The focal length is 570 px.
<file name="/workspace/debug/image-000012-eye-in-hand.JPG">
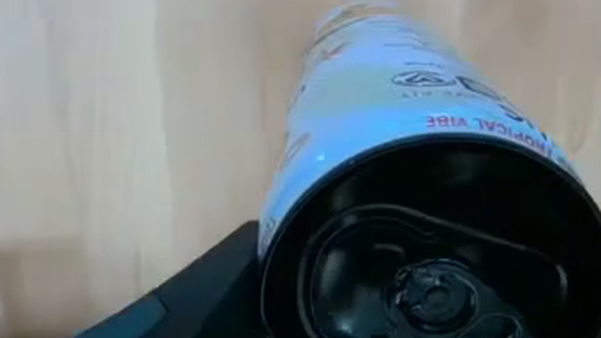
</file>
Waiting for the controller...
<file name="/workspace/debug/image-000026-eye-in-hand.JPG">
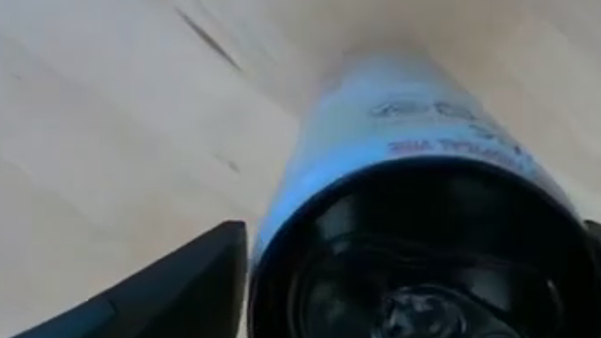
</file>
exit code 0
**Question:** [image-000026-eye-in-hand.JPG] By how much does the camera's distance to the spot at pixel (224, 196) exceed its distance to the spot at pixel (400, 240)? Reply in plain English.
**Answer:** Roughly 168mm.

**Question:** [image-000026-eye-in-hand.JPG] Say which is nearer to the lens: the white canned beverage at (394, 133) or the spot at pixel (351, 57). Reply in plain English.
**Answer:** Going with the white canned beverage at (394, 133).

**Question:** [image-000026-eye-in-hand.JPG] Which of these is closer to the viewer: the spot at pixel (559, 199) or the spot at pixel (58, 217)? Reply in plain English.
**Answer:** It looks like the spot at pixel (559, 199) is nearer.

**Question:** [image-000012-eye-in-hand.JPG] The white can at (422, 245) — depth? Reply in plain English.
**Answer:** It's 82mm away.

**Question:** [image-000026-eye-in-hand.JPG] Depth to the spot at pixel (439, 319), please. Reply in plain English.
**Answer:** Its depth is about 85mm.

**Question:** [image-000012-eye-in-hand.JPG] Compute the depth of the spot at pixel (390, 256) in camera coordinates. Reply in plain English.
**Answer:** Around 83mm.

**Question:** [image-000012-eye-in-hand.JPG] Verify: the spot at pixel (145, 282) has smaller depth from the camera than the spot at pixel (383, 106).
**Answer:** nope

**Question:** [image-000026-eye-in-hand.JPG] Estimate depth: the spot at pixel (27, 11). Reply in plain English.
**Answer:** Estimated at 233mm.

